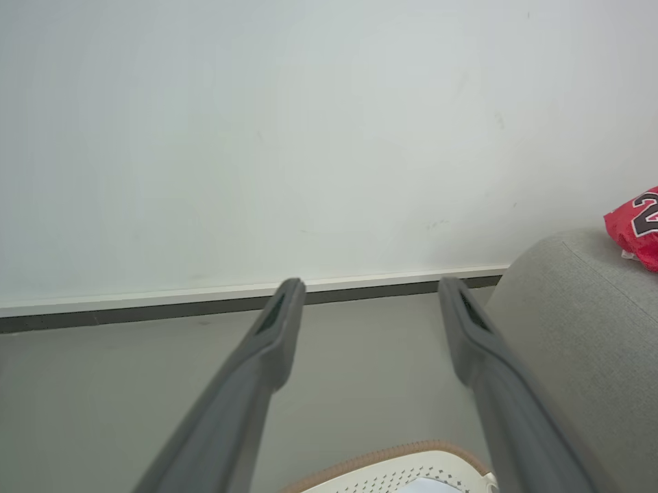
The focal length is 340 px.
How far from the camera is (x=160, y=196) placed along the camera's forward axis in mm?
559

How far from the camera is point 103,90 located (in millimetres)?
462

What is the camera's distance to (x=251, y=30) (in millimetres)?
455

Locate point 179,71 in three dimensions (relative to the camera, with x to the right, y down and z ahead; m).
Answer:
(-0.197, -0.232, 0.466)

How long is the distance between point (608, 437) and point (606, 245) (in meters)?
0.265

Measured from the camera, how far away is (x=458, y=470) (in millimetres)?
387

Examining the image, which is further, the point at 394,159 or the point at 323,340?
the point at 323,340

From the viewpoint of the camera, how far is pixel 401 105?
21.66 inches

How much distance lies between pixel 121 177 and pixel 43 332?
1.174ft

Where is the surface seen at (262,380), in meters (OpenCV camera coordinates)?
(-0.016, 0.032, 0.079)

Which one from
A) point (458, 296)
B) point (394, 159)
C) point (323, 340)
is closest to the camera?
point (458, 296)

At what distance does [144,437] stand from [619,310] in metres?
0.696

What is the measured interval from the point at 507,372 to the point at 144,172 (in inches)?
22.75

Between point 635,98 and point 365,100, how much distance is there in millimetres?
590

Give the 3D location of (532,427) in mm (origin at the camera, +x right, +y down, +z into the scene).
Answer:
(38, 34, 56)

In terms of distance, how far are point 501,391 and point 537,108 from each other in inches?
27.81

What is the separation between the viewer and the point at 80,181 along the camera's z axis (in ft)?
1.712

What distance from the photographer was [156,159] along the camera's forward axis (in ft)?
1.727

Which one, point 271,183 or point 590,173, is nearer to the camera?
point 271,183

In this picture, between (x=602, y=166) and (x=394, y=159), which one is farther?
(x=602, y=166)

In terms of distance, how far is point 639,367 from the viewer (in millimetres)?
344

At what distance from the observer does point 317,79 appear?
504 mm

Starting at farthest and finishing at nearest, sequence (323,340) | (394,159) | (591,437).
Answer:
(323,340), (394,159), (591,437)
